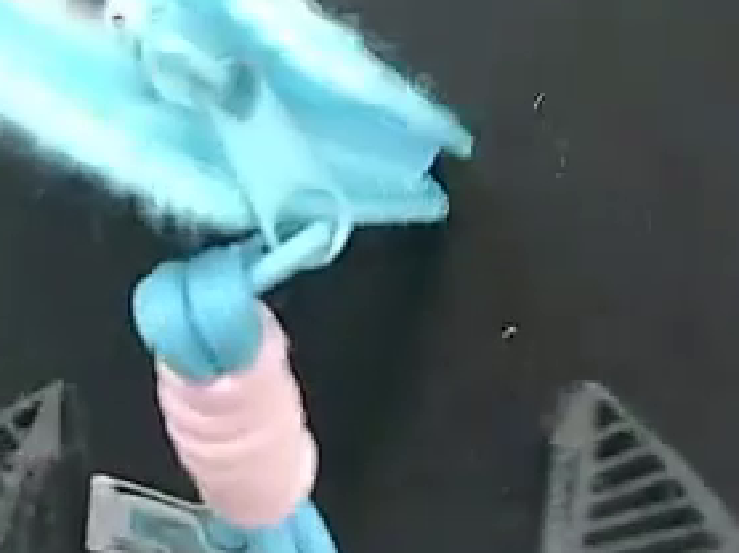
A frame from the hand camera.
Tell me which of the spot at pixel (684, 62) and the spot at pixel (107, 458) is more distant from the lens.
the spot at pixel (684, 62)
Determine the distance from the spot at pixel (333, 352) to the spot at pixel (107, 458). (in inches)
2.2 inches
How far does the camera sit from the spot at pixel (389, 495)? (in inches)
10.4 inches
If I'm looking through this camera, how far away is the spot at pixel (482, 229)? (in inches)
11.8 inches
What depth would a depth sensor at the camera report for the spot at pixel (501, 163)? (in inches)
12.3 inches
